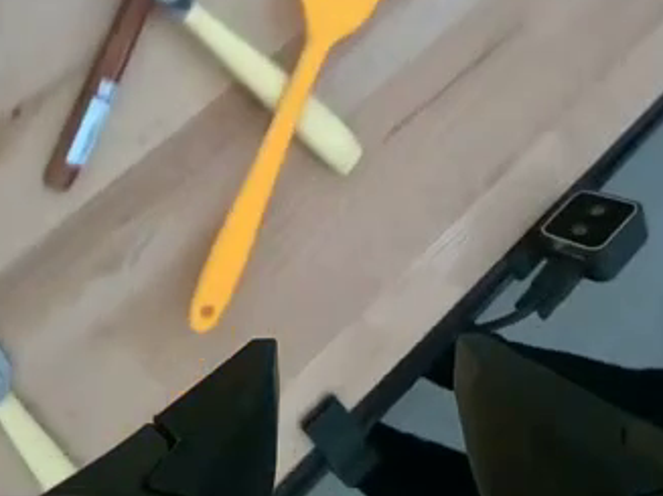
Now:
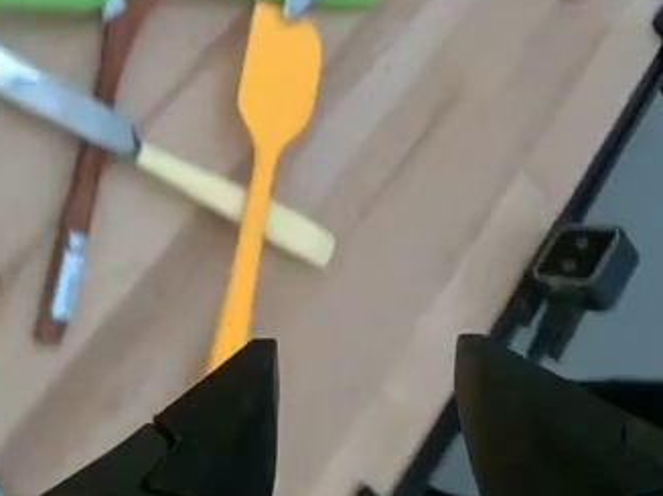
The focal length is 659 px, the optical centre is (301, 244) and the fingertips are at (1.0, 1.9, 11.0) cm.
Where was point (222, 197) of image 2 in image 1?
[261, 78]
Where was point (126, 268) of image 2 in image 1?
[151, 126]
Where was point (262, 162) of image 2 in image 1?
[311, 52]
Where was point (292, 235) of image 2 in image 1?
[322, 136]
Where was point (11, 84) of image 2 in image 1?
out of view
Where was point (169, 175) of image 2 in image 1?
[213, 41]
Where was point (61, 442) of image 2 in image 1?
[52, 291]
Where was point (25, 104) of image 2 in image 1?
out of view
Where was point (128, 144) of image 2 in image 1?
out of view
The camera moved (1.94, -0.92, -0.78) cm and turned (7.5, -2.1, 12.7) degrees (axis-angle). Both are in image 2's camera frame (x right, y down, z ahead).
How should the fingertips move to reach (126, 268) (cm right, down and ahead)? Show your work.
In image 1: (151, 126)
Lens distortion: small
Without the rotation = (151, 126) rotated by (-7.5, 2.1, -12.7) degrees = (165, 246)
Shift in x = 165 - 126 = 39 px
Pixels from centre = 165 - 301 = -136 px
Depth = (focal length * move right - pixels from centre * move ahead) / shift = (659 * 1.94 - (-136) * (-0.78)) / 39 = (1278.46 - 106.08) / 39 = 1172.38 / 39 = 30.1 cm
Right of the camera = (x - centre x) * depth / focal length = (126 - 301) * 30.1 / 659 = -8.0 cm
Down from the camera = (y - centre y) * depth / focal length = (268 - 244) * 30.1 / 659 = 1.1 cm
Offset = (right, down, depth) - fingertips = (-8.0, 1.1, 30.1) - (1.0, 1.9, 11.0) = (-9.0, -0.8, 19.1) cm
If I closed now, would that point be between the fingertips? no
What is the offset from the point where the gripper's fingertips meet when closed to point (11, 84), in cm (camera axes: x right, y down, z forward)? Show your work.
In image 1: out of view, so can't triangulate
Depth ~ 26.6 cm
Right of the camera = (x - centre x) * depth / focal length = (11 - 301) * 26.6 / 659 = -11.7 cm
Down from the camera = (y - centre y) * depth / focal length = (84 - 244) * 26.6 / 659 = -6.5 cm
Offset = (right, down, depth) - fingertips = (-11.7, -6.5, 26.6) - (1.0, 1.9, 11.0) = (-12.7, -8.4, 15.6) cm
If I closed now, would that point be between the fingertips? no
